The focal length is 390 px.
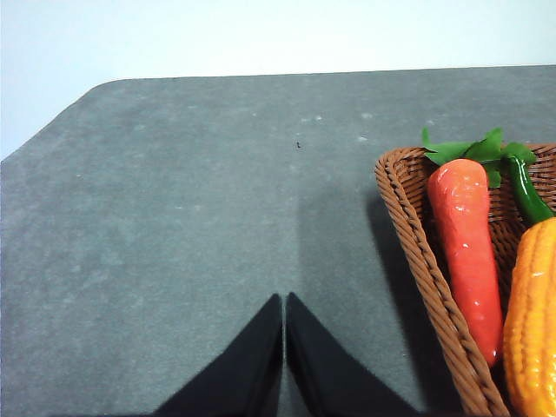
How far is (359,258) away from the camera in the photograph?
0.311 meters

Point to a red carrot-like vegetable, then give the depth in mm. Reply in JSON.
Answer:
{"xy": [465, 244], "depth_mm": 248}

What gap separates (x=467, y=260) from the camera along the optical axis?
0.242m

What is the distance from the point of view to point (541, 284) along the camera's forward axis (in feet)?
0.678

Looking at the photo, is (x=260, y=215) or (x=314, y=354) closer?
(x=314, y=354)

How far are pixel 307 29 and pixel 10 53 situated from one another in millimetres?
514

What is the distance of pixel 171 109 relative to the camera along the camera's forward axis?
23.28 inches

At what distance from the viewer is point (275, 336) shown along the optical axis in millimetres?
98

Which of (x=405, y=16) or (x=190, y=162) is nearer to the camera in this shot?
(x=190, y=162)

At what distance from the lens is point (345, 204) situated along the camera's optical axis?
0.372 meters

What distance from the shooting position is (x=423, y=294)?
198 millimetres

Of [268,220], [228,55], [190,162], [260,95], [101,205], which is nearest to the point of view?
[268,220]

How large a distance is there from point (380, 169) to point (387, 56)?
47.2 cm

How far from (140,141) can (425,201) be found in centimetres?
35.6

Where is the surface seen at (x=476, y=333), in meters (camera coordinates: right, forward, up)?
(0.101, 0.214, -0.068)

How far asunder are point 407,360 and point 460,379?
0.079 meters

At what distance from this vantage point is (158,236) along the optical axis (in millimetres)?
341

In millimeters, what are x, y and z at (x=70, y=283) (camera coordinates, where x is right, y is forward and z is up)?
(-164, 298, -57)
